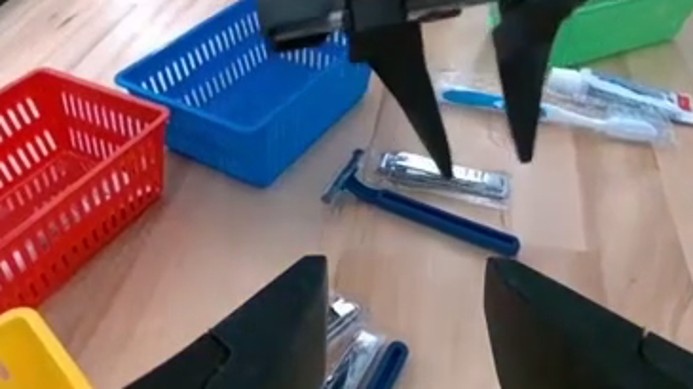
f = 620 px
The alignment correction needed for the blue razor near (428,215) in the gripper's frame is 3.1 centimetres to the right and 8.1 centimetres down.
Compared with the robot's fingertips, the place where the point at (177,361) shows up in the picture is lower.
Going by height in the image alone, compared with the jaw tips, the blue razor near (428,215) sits higher.
